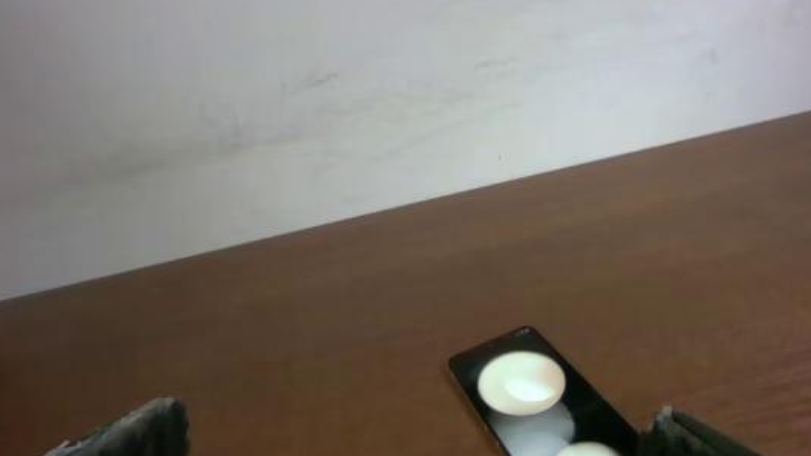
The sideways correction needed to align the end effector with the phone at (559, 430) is 7.9 cm right.
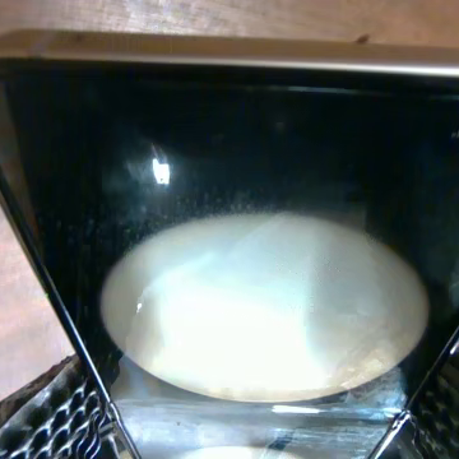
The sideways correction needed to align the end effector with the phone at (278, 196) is 0.3 cm right.
